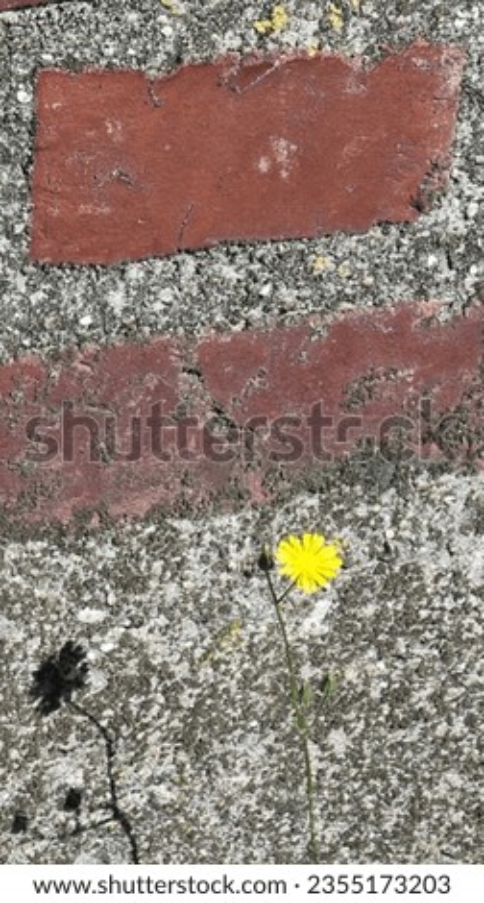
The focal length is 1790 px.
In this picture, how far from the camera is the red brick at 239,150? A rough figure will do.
Approx. 0.82 meters

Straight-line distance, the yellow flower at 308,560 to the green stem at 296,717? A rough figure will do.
Approx. 0.08 meters

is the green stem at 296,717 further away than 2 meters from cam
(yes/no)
No

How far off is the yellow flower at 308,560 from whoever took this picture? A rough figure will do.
Approx. 0.81 meters

